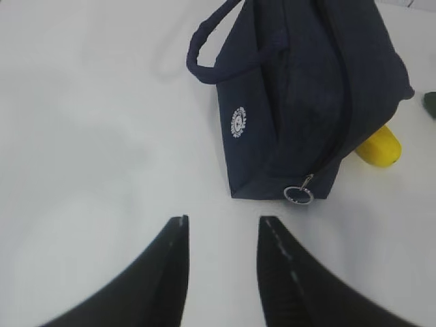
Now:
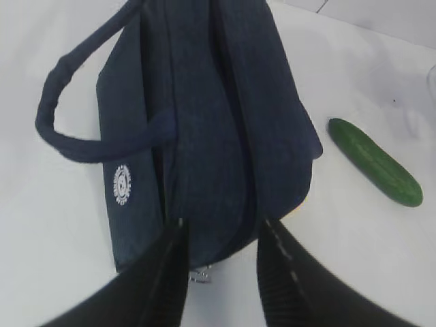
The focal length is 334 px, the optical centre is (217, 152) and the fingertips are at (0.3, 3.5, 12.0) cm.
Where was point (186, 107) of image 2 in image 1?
[295, 30]
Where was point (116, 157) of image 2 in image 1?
[242, 72]
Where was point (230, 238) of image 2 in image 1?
[331, 132]
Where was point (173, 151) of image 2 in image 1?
[286, 57]
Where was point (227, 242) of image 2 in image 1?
[327, 138]
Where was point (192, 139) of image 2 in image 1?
[300, 49]
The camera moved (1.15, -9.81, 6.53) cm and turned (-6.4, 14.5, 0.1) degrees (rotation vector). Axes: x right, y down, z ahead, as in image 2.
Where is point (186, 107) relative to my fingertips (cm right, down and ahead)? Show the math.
Match in image 1: (295, 30)
Lens distortion: small
Without the rotation = (295, 30) rotated by (6.4, -14.5, -0.1) degrees = (210, -10)
Shift in y = -10 − 107 = -117 px
Pixels from centre = -10 − 152 = -162 px
Depth = (focal length × move down − pixels from centre × move ahead) / shift = (334 × (-9.81) − (-162) × 6.53) / (-117) = (-3276.54 − (-1057.86)) / (-117) = -2218.68 / (-117) = 19.0 cm
Right of the camera = (x − centre x) × depth / focal length = (186 − 217) × 19.0 / 334 = -1.8 cm
Down from the camera = (y − centre y) × depth / focal length = (107 − 152) × 19.0 / 334 = -2.6 cm
From the fingertips = (right, down, depth) − fingertips = (-1.8, -2.6, 19.0) − (0.3, 3.5, 12.0) = (-2.1, -6.1, 7.0) cm
Would the fingertips close on that exact spot? no
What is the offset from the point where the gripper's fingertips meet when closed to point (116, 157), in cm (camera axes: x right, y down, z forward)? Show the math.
Match in image 1: (242, 72)
Lens distortion: small
Without the rotation = (242, 72) rotated by (6.4, -14.5, -0.1) degrees = (156, 30)
Shift in y = 30 − 157 = -127 px
Pixels from centre = 30 − 152 = -122 px
Depth = (focal length × move down − pixels from centre × move ahead) / shift = (334 × (-9.81) − (-122) × 6.53) / (-127) = (-3276.54 − (-796.66)) / (-127) = -2479.88 / (-127) = 19.5 cm
Right of the camera = (x − centre x) × depth / focal length = (116 − 217) × 19.5 / 334 = -5.9 cm
Down from the camera = (y − centre y) × depth / focal length = (157 − 152) × 19.5 / 334 = 0.3 cm
From the fingertips = (right, down, depth) − fingertips = (-5.9, 0.3, 19.5) − (0.3, 3.5, 12.0) = (-6.2, -3.2, 7.5) cm
Would the fingertips close on that exact spot? no
